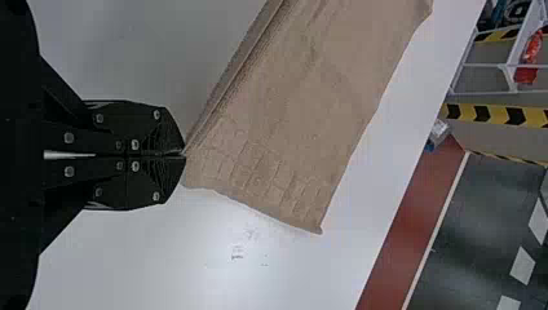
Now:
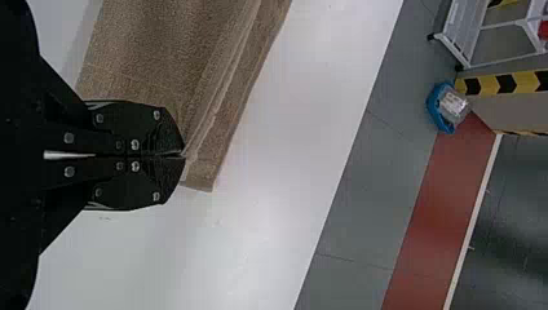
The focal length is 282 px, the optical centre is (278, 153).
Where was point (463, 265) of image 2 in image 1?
[425, 265]
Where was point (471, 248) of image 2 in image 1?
[432, 250]
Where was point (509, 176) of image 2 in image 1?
[471, 189]
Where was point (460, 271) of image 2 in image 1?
[422, 270]
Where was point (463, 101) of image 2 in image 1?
[444, 124]
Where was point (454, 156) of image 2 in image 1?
[430, 171]
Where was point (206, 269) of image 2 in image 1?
[310, 294]
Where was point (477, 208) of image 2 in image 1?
[442, 216]
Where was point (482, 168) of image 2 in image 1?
[451, 182]
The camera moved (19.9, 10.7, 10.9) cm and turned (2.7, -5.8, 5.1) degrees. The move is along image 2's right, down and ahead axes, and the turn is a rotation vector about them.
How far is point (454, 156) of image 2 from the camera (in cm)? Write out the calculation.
Same point in image 1: (430, 171)
Lens distortion: small
With the camera's turn undone = (430, 171) rotated by (-2.7, 5.8, -5.1) degrees = (471, 170)
Parallax in x = 471 - 454 = 17 px
Pixels from centre = 471 - 278 = 193 px
Depth = (focal length × move right - pixels from centre × move ahead) / parallax = (282 × 19.9 - 193 × 10.9) / 17 = (5611.8 - 2103.7) / 17 = 3508.1 / 17 = 206.4 cm
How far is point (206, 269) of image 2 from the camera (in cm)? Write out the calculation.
Same point in image 1: (310, 294)
Lens distortion: small
With the camera's turn undone = (310, 294) rotated by (-2.7, 5.8, -5.1) degrees = (354, 309)
Parallax in x = 354 - 206 = 148 px
Pixels from centre = 354 - 278 = 76 px
Depth = (focal length × move right - pixels from centre × move ahead) / parallax = (282 × 19.9 - 76 × 10.9) / 148 = (5611.8 - 828.4) / 148 = 4783.4 / 148 = 32.3 cm
